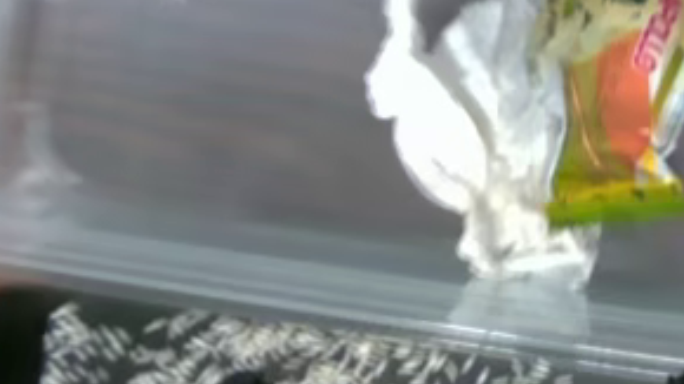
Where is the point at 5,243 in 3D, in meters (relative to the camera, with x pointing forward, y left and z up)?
(0.298, 0.118, -0.018)

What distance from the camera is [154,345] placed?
0.312 meters

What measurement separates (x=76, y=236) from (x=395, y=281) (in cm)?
12.5

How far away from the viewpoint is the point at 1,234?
12.03 inches

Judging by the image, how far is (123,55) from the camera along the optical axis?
0.316m

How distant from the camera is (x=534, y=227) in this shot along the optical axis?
0.232m

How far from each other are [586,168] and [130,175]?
176 mm

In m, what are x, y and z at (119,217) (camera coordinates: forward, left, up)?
(0.311, 0.083, -0.009)

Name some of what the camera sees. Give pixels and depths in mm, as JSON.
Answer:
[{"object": "crumpled white tissue", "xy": [472, 149], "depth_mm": 230}, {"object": "yellow-green snack wrapper", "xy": [663, 20], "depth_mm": 205}]

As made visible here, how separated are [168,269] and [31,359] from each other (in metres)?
0.072

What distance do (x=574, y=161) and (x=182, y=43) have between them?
162mm

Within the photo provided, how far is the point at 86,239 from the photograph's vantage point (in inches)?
12.22

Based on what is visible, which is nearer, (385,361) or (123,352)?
(385,361)

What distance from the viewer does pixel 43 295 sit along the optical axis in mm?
325

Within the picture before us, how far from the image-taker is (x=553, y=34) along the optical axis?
0.211 metres

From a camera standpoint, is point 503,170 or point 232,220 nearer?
point 503,170

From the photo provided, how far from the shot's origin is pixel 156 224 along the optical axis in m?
0.306
